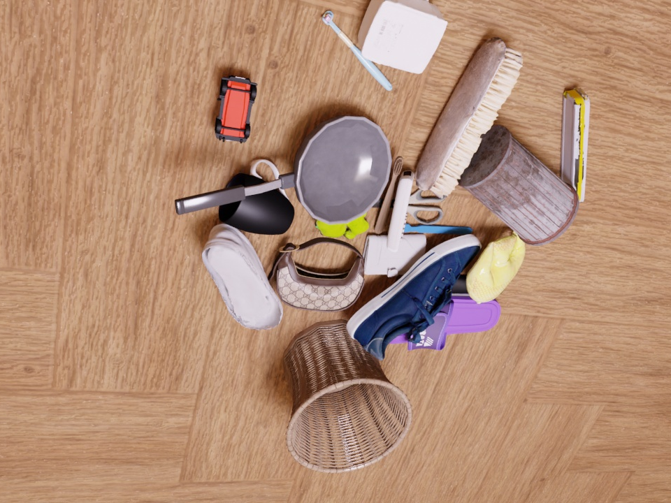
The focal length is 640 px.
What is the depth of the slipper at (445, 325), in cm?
126.2
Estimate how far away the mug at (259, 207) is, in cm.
102.1
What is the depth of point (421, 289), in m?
1.097
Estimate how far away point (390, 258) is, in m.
1.158
